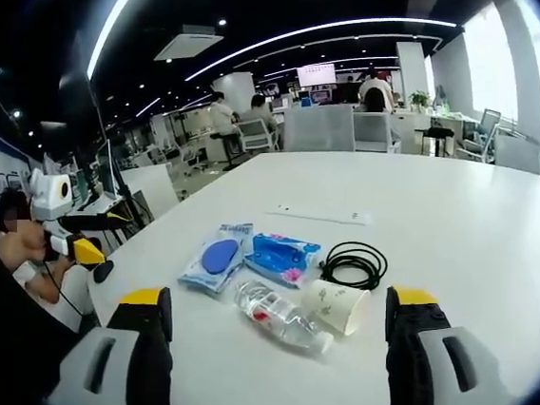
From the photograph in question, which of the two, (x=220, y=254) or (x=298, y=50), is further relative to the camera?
(x=298, y=50)

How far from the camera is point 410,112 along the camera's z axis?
7.479 feet

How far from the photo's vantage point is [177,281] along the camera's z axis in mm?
419

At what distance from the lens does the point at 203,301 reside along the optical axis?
360mm

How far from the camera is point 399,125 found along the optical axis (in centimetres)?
237.9

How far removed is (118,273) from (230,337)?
0.451 metres

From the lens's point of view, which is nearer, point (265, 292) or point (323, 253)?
point (265, 292)

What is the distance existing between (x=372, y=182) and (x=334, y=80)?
2.998 meters

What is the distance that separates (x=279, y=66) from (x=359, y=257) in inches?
249.56

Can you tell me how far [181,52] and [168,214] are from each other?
142.94 inches

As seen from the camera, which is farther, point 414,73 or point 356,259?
point 414,73

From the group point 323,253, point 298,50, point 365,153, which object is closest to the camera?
point 323,253

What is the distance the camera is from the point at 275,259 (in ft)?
1.313

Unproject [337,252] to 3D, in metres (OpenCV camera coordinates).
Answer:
(0.145, 0.107, 0.408)

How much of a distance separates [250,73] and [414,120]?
15.730 feet

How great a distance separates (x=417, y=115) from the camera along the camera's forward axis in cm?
221.6

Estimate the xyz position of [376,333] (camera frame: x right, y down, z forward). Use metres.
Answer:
(0.160, 0.201, 0.229)

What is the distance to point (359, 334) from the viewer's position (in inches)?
9.34

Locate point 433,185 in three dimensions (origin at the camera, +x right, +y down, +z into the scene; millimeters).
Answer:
(566, -57, 532)

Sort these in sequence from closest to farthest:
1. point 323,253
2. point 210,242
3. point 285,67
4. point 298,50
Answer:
point 323,253
point 210,242
point 298,50
point 285,67

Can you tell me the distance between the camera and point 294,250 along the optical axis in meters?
0.382

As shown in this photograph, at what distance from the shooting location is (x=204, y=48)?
2881mm

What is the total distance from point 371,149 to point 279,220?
56.28 inches
